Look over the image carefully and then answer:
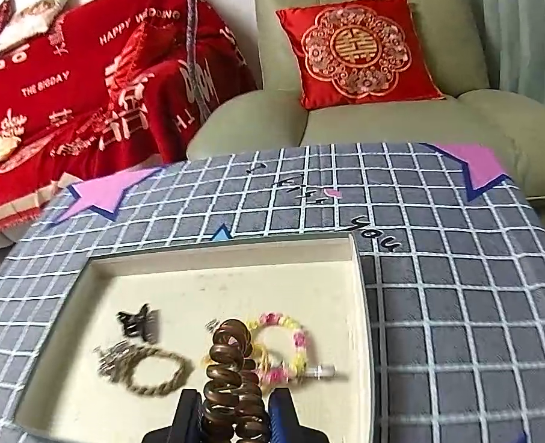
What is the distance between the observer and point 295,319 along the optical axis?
0.309 metres

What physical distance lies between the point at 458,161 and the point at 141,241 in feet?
1.488

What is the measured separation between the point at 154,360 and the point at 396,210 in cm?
30.7

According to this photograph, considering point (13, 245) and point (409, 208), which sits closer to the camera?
point (409, 208)

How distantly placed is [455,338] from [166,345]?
252 millimetres

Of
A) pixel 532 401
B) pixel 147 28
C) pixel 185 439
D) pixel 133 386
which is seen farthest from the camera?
pixel 147 28

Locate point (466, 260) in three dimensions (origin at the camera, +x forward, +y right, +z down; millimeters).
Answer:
(341, 199, 29)

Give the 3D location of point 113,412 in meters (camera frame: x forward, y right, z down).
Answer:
(0.255, -0.131, 0.154)

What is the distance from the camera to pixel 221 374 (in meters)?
0.108

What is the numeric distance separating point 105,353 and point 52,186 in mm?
1016

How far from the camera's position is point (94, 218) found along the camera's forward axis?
524 millimetres

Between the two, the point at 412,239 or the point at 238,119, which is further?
the point at 238,119

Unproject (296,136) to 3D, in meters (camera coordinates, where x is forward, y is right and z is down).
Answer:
(0.851, 0.057, -0.200)

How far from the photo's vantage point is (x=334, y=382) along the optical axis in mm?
257

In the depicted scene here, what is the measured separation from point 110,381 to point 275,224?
0.244 meters

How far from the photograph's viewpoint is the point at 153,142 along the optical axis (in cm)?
100.9

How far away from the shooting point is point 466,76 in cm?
103.4

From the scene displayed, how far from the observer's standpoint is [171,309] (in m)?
0.340

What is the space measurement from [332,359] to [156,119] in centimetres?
85.3

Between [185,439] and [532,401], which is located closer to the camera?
[185,439]

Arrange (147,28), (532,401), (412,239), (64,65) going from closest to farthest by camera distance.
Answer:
(532,401) → (412,239) → (147,28) → (64,65)

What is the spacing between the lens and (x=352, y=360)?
269 millimetres

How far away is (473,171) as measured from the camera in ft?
1.532
